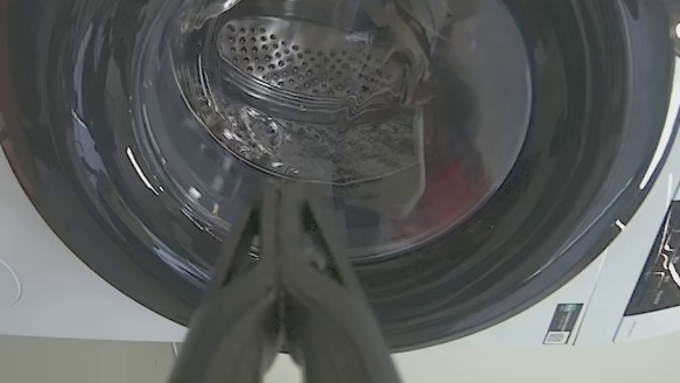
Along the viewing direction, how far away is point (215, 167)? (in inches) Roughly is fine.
20 in

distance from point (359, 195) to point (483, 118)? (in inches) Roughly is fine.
5 in

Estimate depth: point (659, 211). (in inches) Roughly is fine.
20 in

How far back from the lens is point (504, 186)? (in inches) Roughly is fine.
18 in

